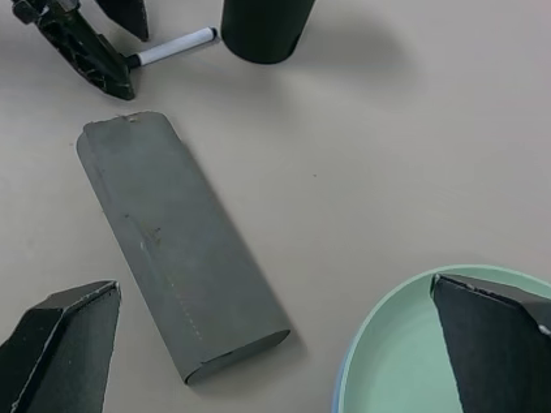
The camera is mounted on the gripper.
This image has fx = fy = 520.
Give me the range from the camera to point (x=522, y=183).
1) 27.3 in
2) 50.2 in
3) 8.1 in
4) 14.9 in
4)
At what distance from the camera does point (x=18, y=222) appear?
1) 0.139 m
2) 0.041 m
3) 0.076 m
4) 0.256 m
4)
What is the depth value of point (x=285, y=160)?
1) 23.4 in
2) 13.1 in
2)
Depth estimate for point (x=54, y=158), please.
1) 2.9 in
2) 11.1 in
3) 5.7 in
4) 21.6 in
2)
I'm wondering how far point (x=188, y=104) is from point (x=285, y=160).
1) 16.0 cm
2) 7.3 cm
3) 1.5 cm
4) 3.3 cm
2)
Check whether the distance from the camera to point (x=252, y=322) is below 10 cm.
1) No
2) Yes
1)
